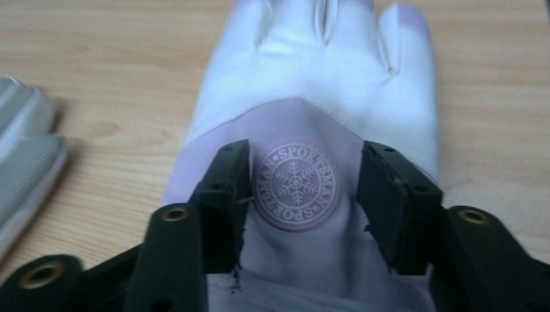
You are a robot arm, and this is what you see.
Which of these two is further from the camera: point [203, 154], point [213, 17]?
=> point [213, 17]
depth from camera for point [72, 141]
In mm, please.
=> 174
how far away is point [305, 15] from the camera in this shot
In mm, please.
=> 142
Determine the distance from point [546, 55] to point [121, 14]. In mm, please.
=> 283
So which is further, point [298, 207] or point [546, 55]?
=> point [546, 55]
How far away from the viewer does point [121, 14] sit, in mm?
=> 235
